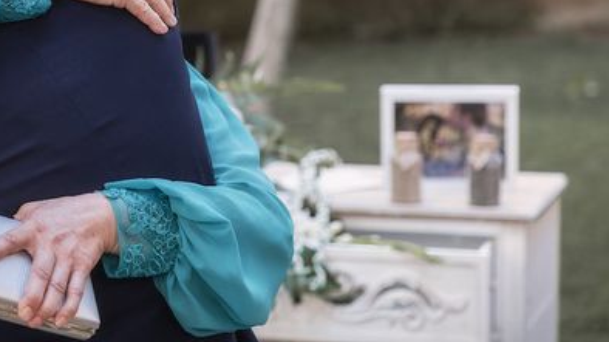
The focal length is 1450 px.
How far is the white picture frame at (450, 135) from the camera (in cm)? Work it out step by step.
Edges: (379, 129), (519, 129)
Real span ≈ 36.5 cm
Apparent span = 519 - 379 = 140 px
Distance from the camera = focal length × real span / apparent span = 1450 × 36.5 / 140 = 378.0 cm
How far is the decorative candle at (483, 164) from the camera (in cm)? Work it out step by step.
Edges: (483, 130), (487, 206)
Real span ≈ 18.6 cm
Apparent span = √((487 - 483)² + (206 - 130)²) = 76 px
Distance from the camera = focal length × real span / apparent span = 1450 × 18.6 / 76 = 354.9 cm
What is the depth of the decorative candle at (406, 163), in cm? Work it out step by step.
Edges: (406, 131), (406, 203)
Real span ≈ 18.1 cm
Apparent span = 203 - 131 = 72 px
Distance from the camera = focal length × real span / apparent span = 1450 × 18.1 / 72 = 364.5 cm
